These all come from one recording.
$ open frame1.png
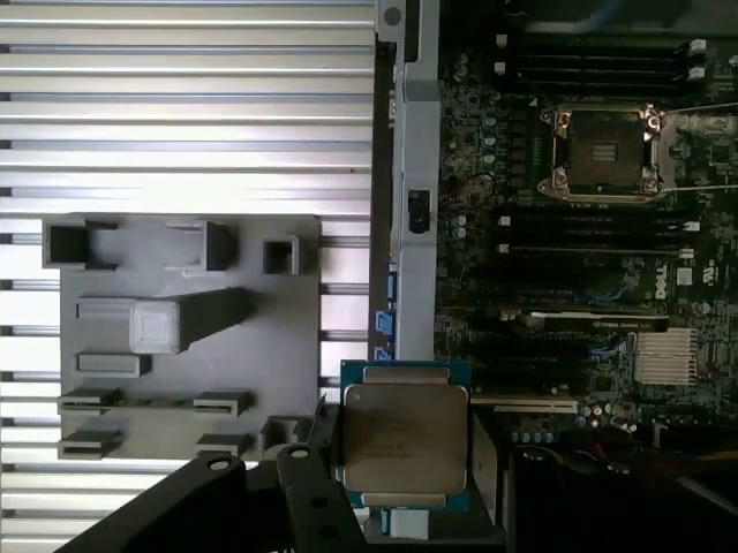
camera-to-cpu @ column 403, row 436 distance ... 6 in
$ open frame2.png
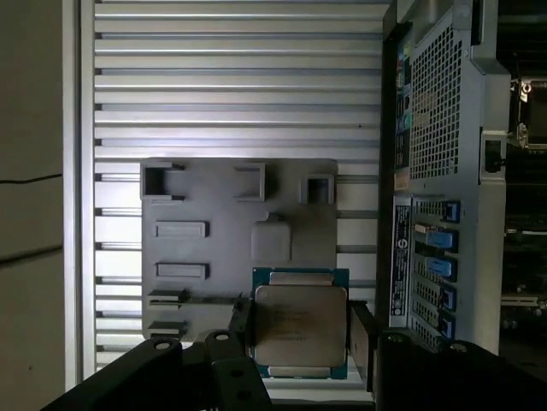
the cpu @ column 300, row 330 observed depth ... 6 in
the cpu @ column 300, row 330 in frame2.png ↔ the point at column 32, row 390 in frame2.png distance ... 62 in
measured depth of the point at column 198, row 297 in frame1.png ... 11 in
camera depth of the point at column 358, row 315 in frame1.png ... 15 in
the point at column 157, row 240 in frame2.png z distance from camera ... 15 in
